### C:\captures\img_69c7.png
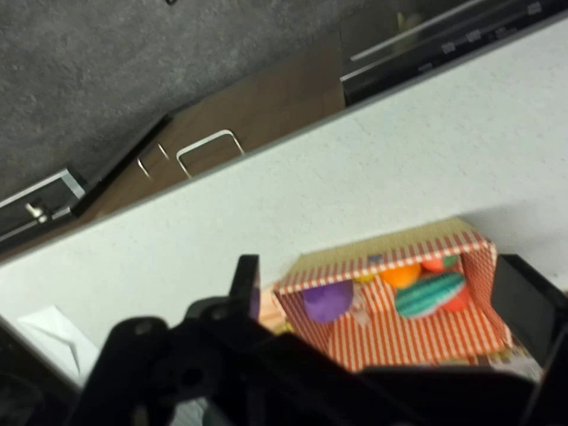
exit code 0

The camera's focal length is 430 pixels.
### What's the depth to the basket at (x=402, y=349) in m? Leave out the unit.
0.605

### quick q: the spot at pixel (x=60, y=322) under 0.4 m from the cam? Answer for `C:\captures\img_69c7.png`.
no

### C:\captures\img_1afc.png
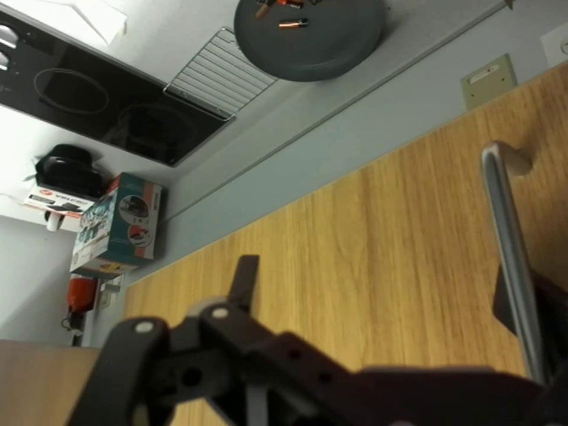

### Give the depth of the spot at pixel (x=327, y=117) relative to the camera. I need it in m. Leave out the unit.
0.872

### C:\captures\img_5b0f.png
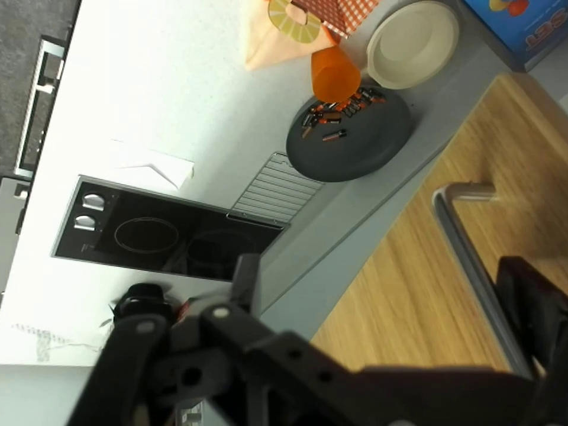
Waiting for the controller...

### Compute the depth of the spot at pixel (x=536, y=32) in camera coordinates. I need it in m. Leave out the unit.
0.570

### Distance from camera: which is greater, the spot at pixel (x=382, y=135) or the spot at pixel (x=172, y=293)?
spot at pixel (x=172, y=293)

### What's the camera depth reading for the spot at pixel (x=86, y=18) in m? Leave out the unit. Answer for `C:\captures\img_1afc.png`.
0.768

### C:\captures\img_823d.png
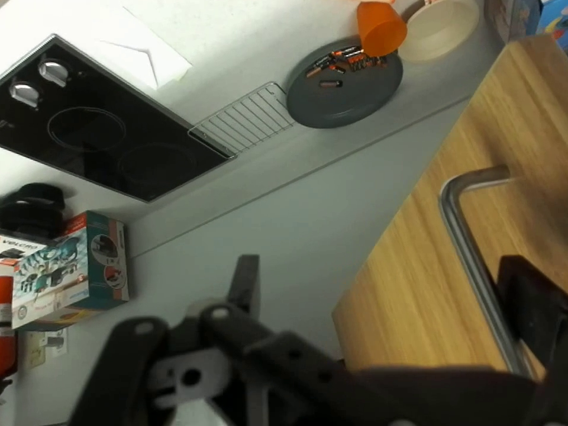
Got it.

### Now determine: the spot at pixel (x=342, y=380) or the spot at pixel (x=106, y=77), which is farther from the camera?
spot at pixel (x=106, y=77)

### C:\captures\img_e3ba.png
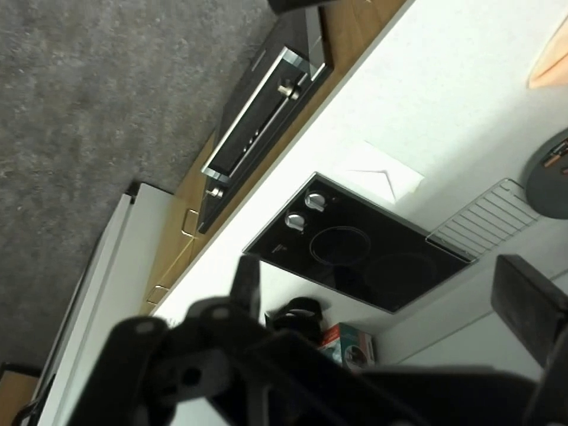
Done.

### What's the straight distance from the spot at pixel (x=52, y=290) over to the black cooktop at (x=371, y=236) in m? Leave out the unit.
2.594

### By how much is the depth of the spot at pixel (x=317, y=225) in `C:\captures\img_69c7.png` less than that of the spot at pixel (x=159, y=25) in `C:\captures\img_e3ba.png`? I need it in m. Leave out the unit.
1.008

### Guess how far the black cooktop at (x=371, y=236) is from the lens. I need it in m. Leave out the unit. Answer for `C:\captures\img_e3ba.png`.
1.017

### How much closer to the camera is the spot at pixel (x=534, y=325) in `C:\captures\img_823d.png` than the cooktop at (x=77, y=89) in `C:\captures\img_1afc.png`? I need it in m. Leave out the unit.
0.804

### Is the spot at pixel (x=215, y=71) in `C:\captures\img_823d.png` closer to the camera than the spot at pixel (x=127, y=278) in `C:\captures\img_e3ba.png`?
yes

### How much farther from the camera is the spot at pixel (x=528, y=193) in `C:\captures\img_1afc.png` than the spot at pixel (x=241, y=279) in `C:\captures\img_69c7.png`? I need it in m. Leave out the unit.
0.039

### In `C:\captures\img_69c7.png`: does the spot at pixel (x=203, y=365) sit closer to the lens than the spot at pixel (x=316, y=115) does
yes

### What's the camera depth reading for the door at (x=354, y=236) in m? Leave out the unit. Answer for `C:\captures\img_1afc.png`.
0.242

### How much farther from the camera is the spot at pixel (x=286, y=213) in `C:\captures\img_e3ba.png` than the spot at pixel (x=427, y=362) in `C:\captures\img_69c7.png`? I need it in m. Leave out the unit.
0.383

